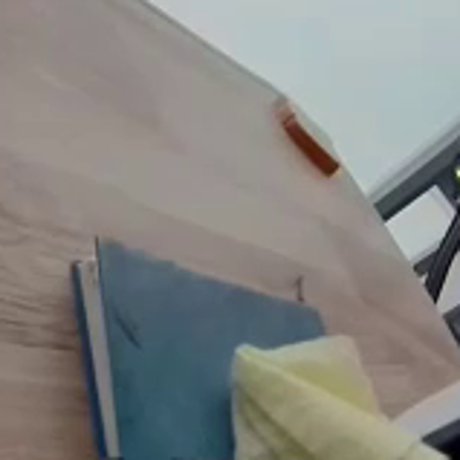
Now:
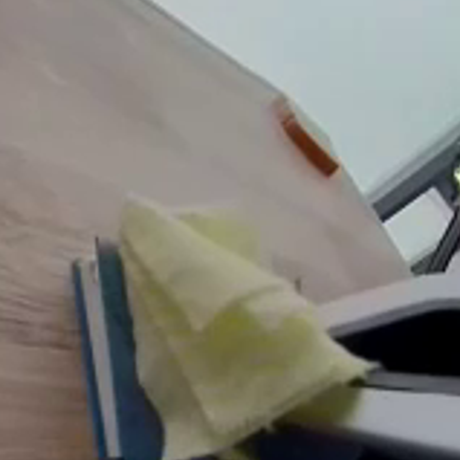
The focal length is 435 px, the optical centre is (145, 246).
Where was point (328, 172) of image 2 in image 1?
[329, 171]
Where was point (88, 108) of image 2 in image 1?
[86, 110]
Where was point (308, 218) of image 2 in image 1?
[309, 219]
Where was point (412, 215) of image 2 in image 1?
[414, 214]
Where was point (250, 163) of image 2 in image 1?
[250, 164]
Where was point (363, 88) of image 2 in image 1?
[363, 88]
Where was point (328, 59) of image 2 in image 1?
[328, 59]
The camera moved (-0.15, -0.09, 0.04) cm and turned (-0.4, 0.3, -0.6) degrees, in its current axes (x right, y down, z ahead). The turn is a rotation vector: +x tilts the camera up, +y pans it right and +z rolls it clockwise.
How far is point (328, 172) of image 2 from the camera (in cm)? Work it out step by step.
Same point in image 1: (329, 171)
Lens distortion: too large to triangulate
Depth by eye ~ 53.0 cm
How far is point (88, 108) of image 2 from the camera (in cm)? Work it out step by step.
Same point in image 1: (86, 110)
Lens distortion: small
With the camera's turn undone = (86, 110) rotated by (0.4, -0.3, 0.6) degrees = (85, 106)
Parallax in x = 85 - 88 = -3 px, too small to triangulate
Depth by eye ~ 23.5 cm
